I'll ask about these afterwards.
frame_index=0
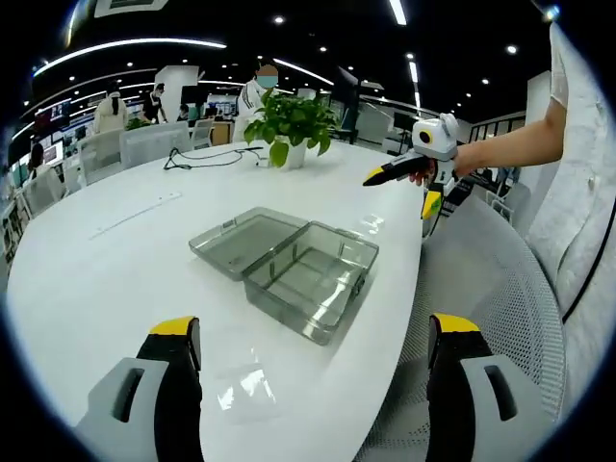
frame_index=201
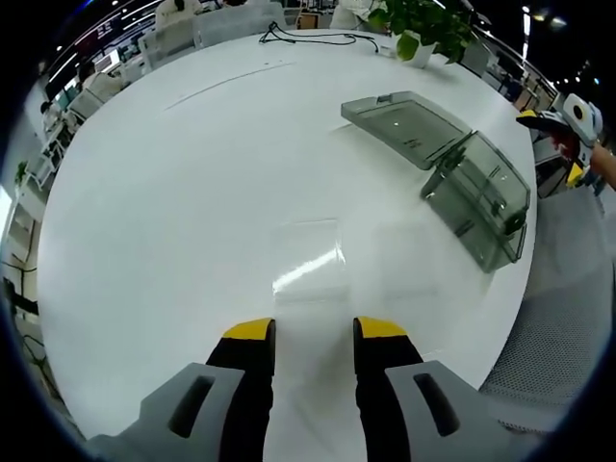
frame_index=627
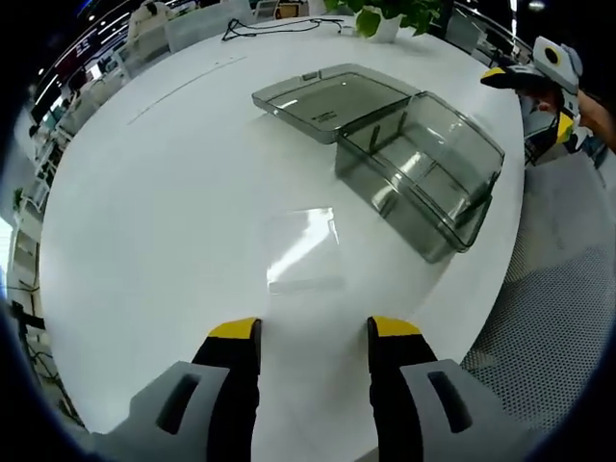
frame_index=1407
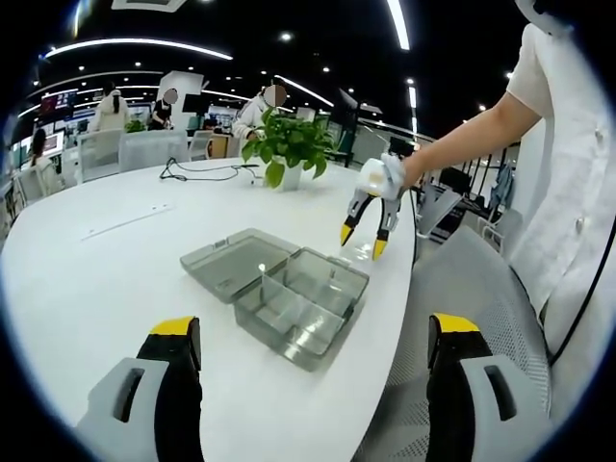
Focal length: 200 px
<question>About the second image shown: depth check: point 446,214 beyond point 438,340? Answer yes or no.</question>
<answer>Yes</answer>
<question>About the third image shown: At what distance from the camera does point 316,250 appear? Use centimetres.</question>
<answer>Roughly 13.9 centimetres</answer>
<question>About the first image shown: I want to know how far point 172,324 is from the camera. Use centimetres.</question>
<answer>Roughly 7.6 centimetres</answer>
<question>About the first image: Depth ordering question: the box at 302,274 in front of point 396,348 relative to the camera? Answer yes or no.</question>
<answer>No</answer>
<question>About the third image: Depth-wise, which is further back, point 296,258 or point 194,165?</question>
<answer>Point 194,165</answer>
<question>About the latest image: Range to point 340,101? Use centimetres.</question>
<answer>Roughly 167.5 centimetres</answer>
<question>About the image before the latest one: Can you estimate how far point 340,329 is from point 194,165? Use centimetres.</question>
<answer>Roughly 19.4 centimetres</answer>
